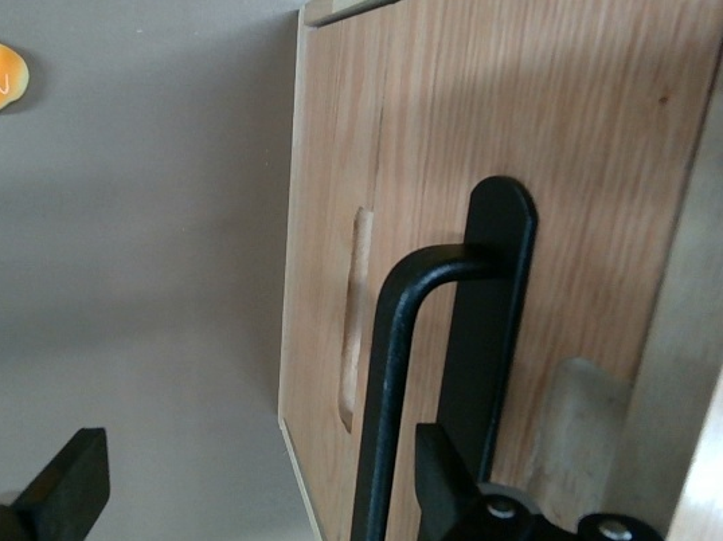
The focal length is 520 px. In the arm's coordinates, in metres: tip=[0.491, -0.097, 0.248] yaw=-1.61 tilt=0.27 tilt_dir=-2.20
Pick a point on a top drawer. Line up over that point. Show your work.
Top drawer: pixel (495, 141)
Where the gripper would land: (204, 214)
Offset right in the image ~ 0.071 m
Offset up in the image ~ 0.081 m
Image right, in the arm's axes = (cos(yaw), sin(yaw)) = (cos(-1.61), sin(-1.61)) = (-0.039, -0.999)
Image up, in the arm's axes = (-sin(yaw), cos(yaw)) = (0.999, -0.039)
Move = offset right * image right + offset up * image up = 0.071 * (-0.039, -0.999) + 0.081 * (0.999, -0.039) = (0.078, -0.074) m
Target = tip + move = (0.491, -0.097) + (0.078, -0.074) = (0.569, -0.171) m
Distance to move = sqrt(0.078**2 + (-0.074)**2) = 0.108 m
Lined up before moving (within 0.02 m)? 0.108 >= 0.02, so no
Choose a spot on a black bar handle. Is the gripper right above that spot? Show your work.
Black bar handle: pixel (394, 383)
Where the gripper would land: (204, 214)
Offset right in the image ~ 0.039 m
Offset up in the image ~ 0.013 m (measured in the arm's xy plane; from this camera angle, the point appears below the landing spot)
Image right, in the arm's axes = (cos(yaw), sin(yaw)) = (cos(-1.61), sin(-1.61)) = (-0.039, -0.999)
Image up, in the arm's axes = (-sin(yaw), cos(yaw)) = (0.999, -0.039)
Move = offset right * image right + offset up * image up = 0.039 * (-0.039, -0.999) + 0.013 * (0.999, -0.039) = (0.011, -0.039) m
Target = tip + move = (0.491, -0.097) + (0.011, -0.039) = (0.502, -0.136) m
Distance to move = sqrt(0.011**2 + (-0.039)**2) = 0.041 m
Lined up (within 0.02 m)? 0.041 >= 0.02, so no
